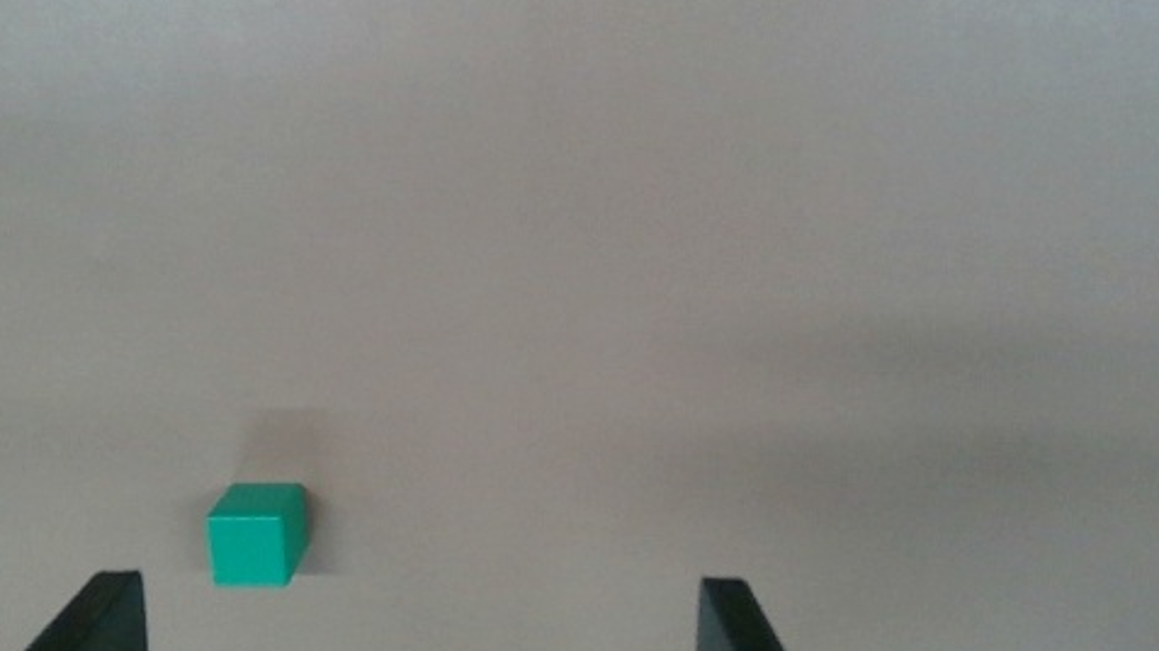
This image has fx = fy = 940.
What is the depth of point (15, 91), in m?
0.597
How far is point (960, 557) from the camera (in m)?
0.626
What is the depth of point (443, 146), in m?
0.590
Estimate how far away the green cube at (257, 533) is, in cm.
61.1
